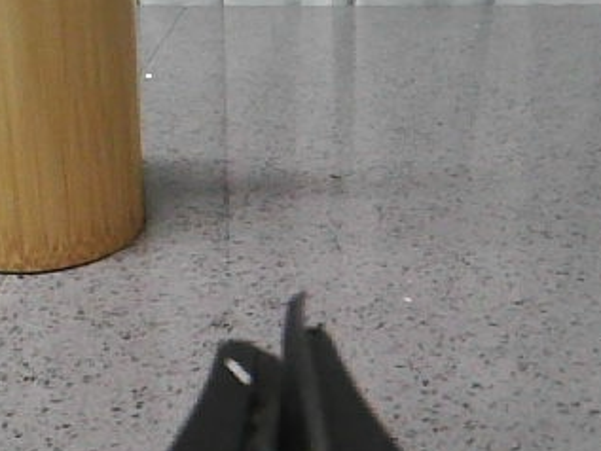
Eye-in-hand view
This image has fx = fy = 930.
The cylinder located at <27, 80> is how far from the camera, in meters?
0.317 meters
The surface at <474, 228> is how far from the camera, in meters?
0.385 meters
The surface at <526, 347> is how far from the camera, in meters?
0.308 meters
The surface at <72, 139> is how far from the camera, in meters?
0.332 meters
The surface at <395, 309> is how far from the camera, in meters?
0.328 meters
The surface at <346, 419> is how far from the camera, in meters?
0.092 meters
